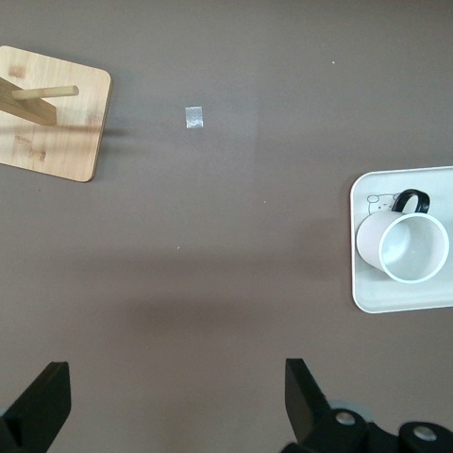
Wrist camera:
How much more must the gripper move forward for its fingers to be level with the small white scrap seen at (194, 122)?
(a) 701 millimeters
(b) 2310 millimeters
(c) 386 millimeters
(d) 1272 millimeters
(c) 386 millimeters
In the image seen by the wrist camera, must the arm shift upward or downward to aim at the small white scrap seen at (194, 122)?
(a) down
(b) up
(b) up
